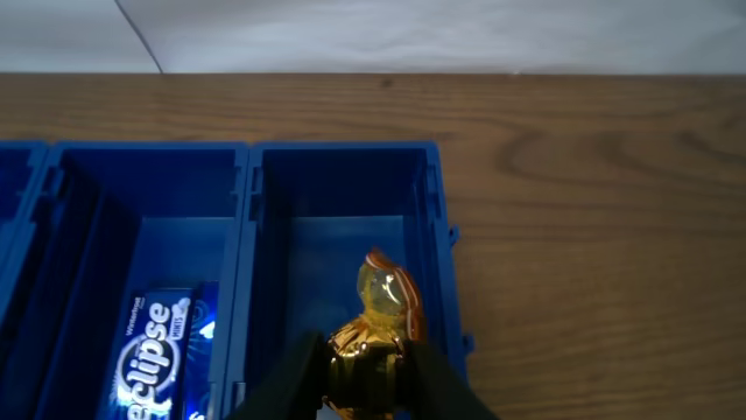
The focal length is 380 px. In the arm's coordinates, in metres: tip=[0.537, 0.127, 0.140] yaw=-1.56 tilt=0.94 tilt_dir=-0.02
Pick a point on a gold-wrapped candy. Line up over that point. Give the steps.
Gold-wrapped candy: at (382, 306)
Going straight down, the gripper lands at: (372, 330)
Gap right in the image ≈ 0.002 m
Gap up in the image ≈ 0.005 m
Image right, in the arm's axes = (cos(yaw), sin(yaw)) = (cos(-1.56), sin(-1.56)) = (0.011, -1.000)
Image up, in the arm's axes = (-sin(yaw), cos(yaw)) = (1.000, 0.011)
Move = gap right × image right + gap up × image up = 0.002 × (0.011, -1.000) + 0.005 × (1.000, 0.011) = (0.005, -0.002) m
Target = tip + move = (0.537, 0.127) + (0.005, -0.002) = (0.542, 0.125) m
Length of the move = √(0.005² + (-0.002)²) = 0.005 m
Lined up before moving (within 0.02 m)? 0.005 < 0.02, so yes
